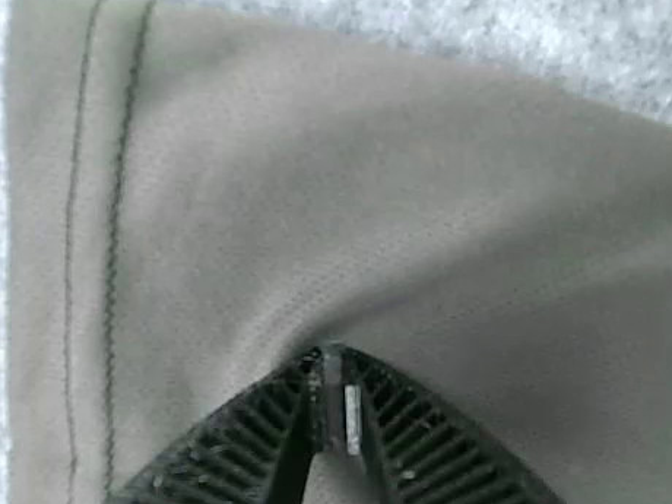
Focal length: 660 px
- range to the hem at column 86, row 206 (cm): 14.1
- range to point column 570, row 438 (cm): 14.7
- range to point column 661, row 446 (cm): 14.6
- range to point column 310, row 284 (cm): 14.1
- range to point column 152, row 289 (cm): 14.5
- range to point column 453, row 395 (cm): 14.6
